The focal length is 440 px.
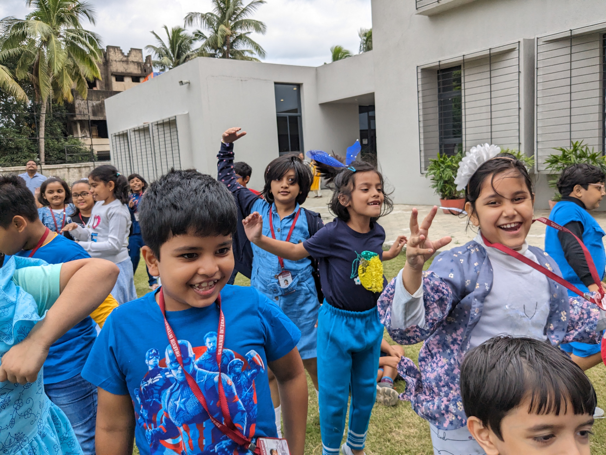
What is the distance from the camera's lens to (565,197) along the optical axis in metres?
3.01

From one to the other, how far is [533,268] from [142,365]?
1.38 meters

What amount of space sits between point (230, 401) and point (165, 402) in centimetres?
17

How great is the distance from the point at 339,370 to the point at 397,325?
0.86 m

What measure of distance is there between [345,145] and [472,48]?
6.37 meters

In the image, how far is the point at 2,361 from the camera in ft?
3.81

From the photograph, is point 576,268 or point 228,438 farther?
point 576,268

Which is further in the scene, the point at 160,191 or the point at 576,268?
the point at 576,268

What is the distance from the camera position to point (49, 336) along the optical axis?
1226mm

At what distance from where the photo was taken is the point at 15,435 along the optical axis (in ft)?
4.19

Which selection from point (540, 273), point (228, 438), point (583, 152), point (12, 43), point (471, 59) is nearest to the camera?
point (228, 438)

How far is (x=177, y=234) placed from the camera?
117 centimetres

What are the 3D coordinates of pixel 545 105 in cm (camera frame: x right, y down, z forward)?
(486, -245, 878)

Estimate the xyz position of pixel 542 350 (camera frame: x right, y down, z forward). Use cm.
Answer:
(60, 31, 110)

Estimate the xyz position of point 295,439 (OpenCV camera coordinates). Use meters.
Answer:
(-0.02, 0.66, 1.37)

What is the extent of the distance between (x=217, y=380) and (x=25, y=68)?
906 inches

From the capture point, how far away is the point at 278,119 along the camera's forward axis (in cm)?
1431

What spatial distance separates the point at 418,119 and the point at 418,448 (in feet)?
30.7

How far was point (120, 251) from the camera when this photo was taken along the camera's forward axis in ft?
13.1

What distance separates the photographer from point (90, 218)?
4227 millimetres

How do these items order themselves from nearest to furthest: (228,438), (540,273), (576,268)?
(228,438)
(540,273)
(576,268)

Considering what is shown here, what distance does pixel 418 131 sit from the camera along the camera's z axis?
1079 cm

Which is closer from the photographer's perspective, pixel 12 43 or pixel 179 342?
pixel 179 342
